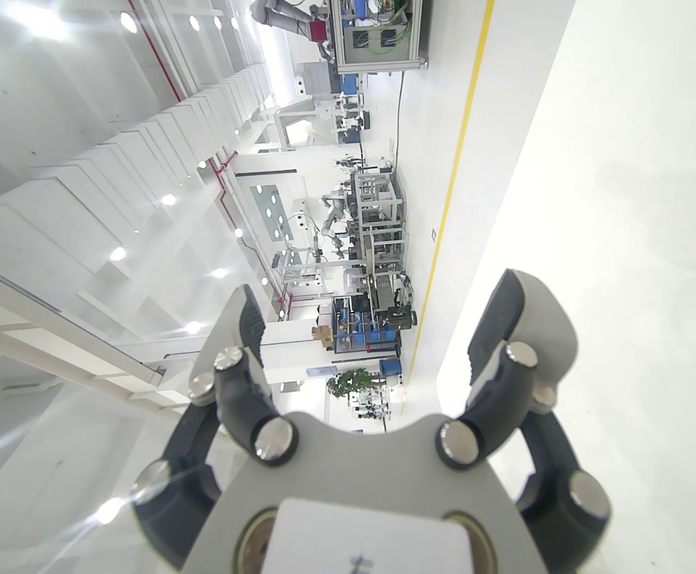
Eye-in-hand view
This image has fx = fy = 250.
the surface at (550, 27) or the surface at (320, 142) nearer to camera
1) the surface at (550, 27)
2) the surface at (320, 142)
1
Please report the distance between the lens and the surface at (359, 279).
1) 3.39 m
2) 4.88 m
2
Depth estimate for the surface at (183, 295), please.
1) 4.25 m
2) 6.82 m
1
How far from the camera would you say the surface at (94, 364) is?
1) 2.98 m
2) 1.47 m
1
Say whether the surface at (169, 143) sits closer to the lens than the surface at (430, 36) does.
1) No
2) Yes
1
